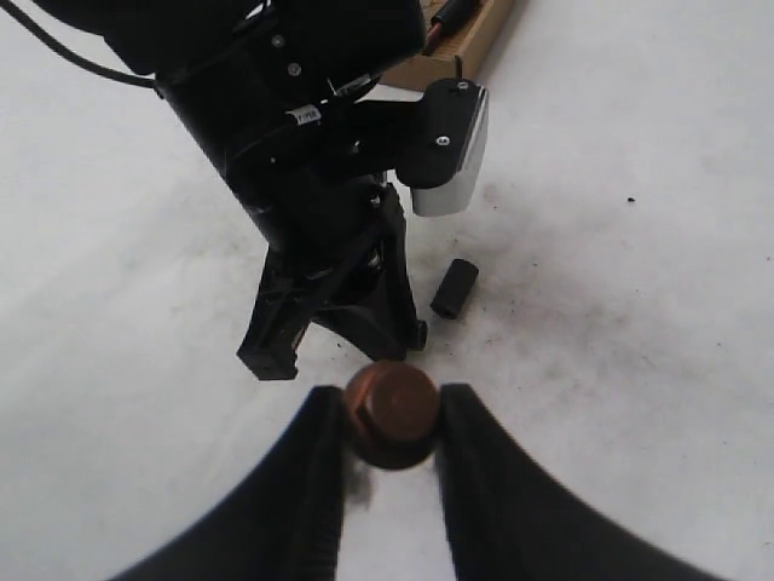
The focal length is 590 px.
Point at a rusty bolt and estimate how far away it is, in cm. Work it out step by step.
Pixel: (390, 404)
Edges: (390, 361), (390, 469)
Span in pixels = 469 - 361 = 108 px
True span ~ 1.9 cm
Depth = focal length * true span / span in pixels = 590 * 1.9 / 108 = 10.4 cm
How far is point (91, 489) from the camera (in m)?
0.36
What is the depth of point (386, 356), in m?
0.33
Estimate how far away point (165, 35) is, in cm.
19.9
